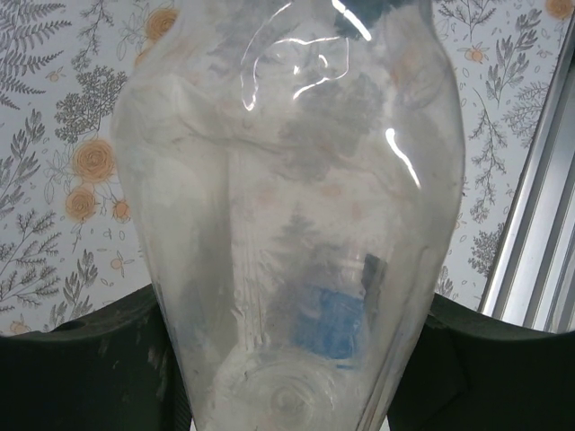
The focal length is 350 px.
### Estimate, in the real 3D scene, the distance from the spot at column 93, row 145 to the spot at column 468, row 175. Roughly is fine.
About 35 centimeters.

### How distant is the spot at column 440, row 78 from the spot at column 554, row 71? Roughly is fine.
About 12 centimeters.

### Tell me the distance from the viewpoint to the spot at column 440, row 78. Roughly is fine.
About 34 centimeters.

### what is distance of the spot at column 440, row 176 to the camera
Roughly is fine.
About 32 centimeters.

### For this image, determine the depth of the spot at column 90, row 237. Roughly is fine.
About 32 centimeters.

